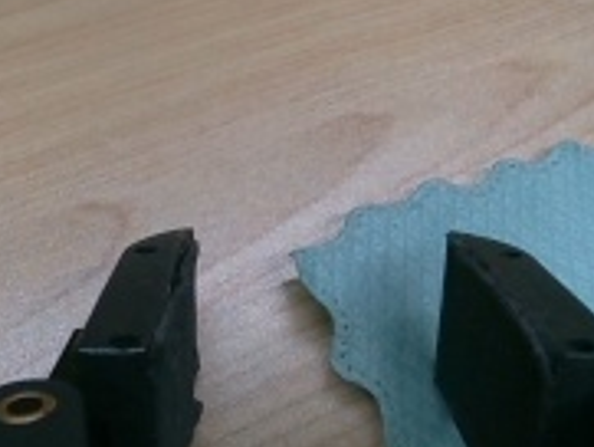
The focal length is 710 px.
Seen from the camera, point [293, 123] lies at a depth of 13.1 centimetres.
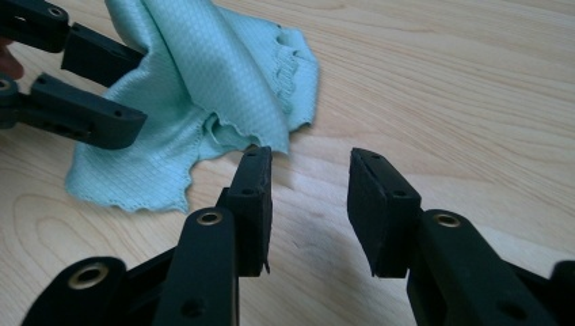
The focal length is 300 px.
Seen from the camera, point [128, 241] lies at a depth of 13.2 centimetres.
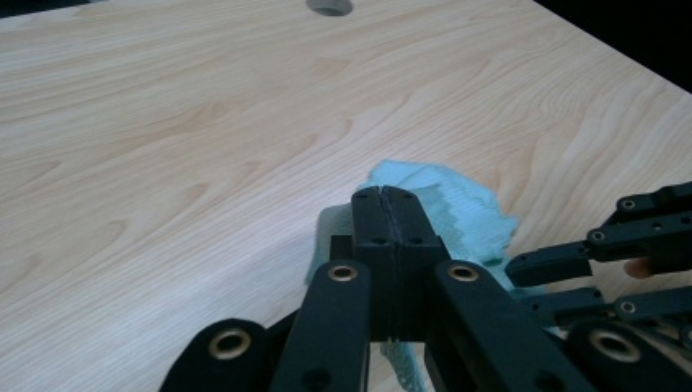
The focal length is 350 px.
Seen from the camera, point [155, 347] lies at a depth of 16.8 centimetres.
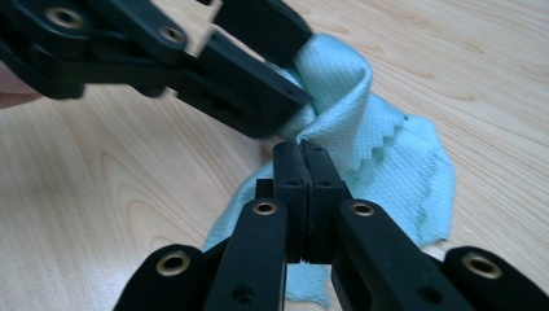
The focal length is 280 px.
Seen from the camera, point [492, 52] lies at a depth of 23.1 centimetres.
